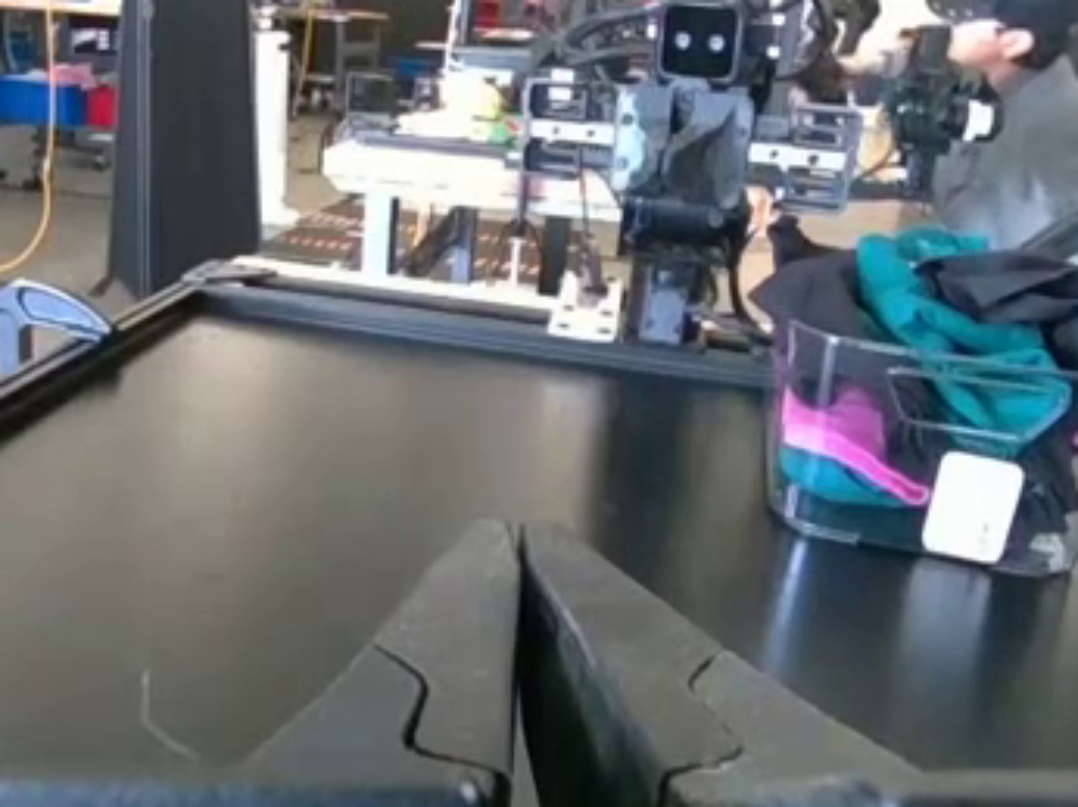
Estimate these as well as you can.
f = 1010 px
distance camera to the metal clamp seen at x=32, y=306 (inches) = 27.4
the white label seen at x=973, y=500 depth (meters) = 0.492
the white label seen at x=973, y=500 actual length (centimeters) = 5.1
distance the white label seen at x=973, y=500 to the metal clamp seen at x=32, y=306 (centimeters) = 58.8
